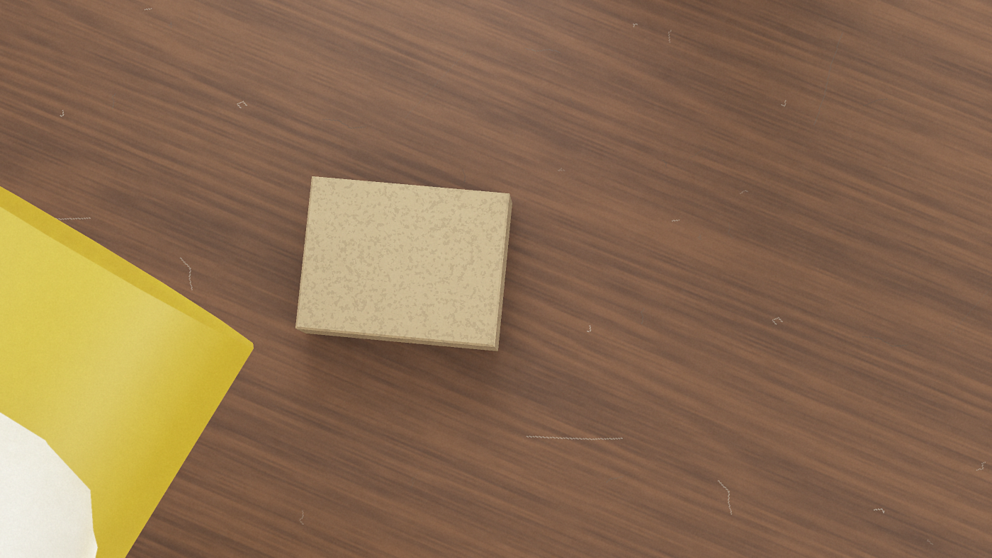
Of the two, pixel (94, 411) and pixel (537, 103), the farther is pixel (537, 103).
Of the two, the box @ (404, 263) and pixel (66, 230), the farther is the box @ (404, 263).
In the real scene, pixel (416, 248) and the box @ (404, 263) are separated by 0.8 centimeters, point to point.
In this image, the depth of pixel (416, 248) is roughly 64.6 centimeters.
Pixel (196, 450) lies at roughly 66.9 centimeters from the camera.
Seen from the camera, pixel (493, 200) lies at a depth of 64.7 centimeters.
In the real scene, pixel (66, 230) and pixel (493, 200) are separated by 23.3 centimeters, point to point.
